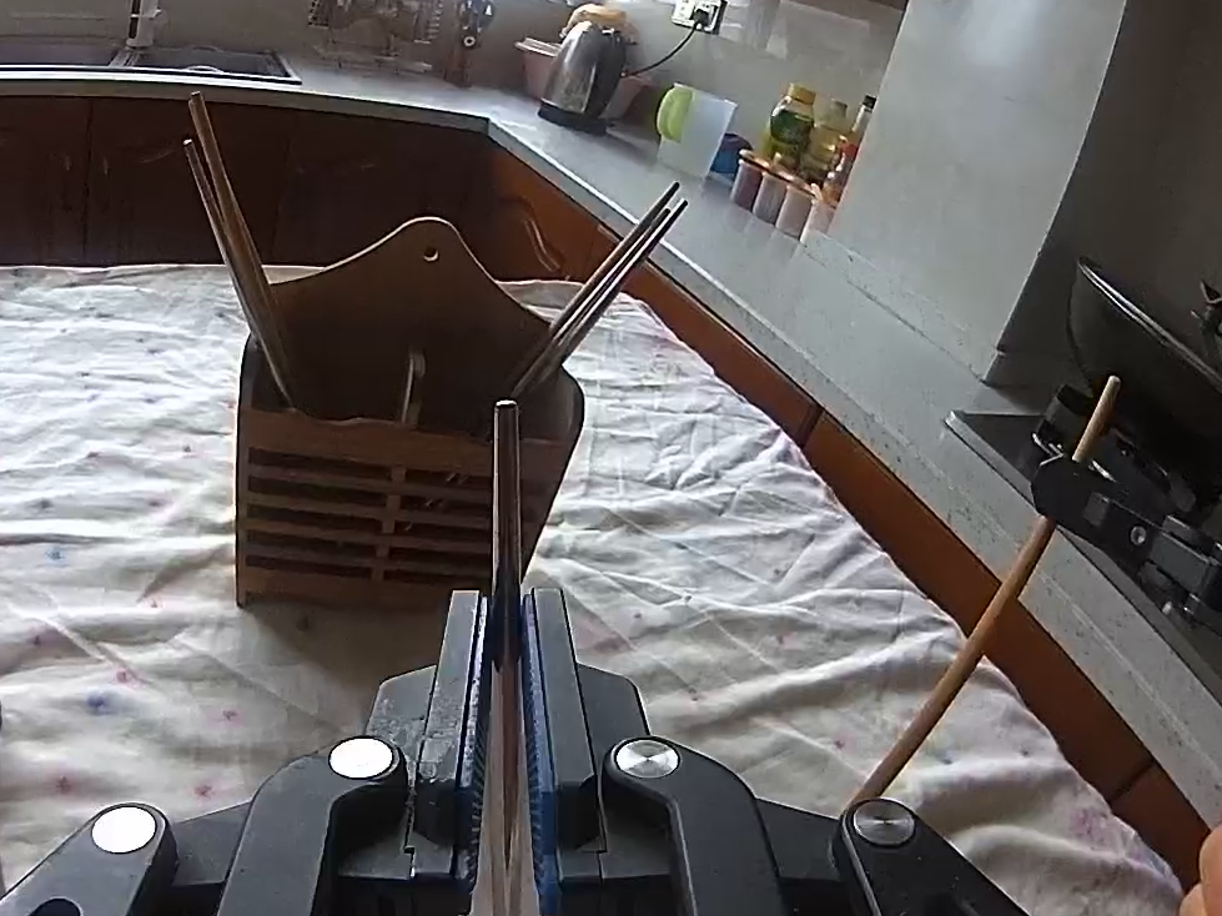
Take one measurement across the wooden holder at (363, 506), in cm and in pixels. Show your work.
True size ≈ 18.1 cm
Edge pixels: (385, 605), (395, 232)
Size in pixels = sqrt((395 - 385)^2 + (605 - 232)^2) = 373 px
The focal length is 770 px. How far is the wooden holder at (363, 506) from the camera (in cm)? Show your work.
Depth = focal length * true size / size in pixels = 770 * 18.1 / 373 = 37.4 cm
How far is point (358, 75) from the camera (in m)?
1.47
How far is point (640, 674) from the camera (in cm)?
39.0
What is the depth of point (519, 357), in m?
0.38
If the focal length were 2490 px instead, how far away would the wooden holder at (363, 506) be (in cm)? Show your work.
Depth = focal length * true size / size in pixels = 2490 * 18.1 / 373 = 120.8 cm
